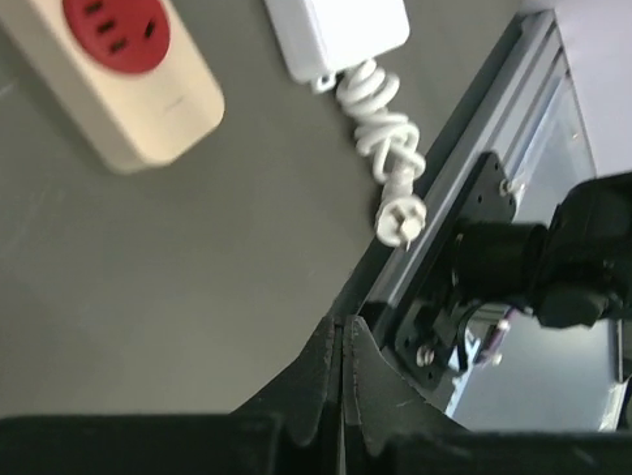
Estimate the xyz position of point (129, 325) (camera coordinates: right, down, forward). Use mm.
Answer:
(-77, 37, 213)

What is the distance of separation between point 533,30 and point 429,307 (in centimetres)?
33.3

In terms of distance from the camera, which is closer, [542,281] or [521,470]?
[521,470]

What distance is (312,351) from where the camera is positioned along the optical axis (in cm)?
11.3

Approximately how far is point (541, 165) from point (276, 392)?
49.1cm

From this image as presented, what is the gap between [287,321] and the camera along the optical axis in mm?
275

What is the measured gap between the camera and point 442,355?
1.192 feet

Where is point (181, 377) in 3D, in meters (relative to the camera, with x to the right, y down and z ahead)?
(-0.061, 0.063, 0.230)

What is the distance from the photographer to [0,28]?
7.09 inches

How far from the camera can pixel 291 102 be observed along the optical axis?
0.275 metres

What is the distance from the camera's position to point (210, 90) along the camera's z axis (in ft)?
0.672

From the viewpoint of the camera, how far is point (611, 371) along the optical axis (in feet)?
2.353

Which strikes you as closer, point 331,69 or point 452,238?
point 331,69

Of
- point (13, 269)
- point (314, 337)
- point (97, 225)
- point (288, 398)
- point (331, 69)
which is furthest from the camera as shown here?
point (331, 69)

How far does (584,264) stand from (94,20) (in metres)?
0.272

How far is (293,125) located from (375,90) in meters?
0.053

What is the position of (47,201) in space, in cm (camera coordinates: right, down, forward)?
(-9.8, -1.3, 19.1)

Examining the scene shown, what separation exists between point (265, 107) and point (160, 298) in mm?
108

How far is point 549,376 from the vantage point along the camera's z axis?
54.5 centimetres

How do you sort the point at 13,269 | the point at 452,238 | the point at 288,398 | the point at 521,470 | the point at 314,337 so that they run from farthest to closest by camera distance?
the point at 452,238 > the point at 13,269 > the point at 314,337 > the point at 288,398 > the point at 521,470

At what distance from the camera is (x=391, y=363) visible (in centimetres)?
33.2

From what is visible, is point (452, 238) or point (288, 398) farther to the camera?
point (452, 238)

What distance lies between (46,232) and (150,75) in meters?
0.069
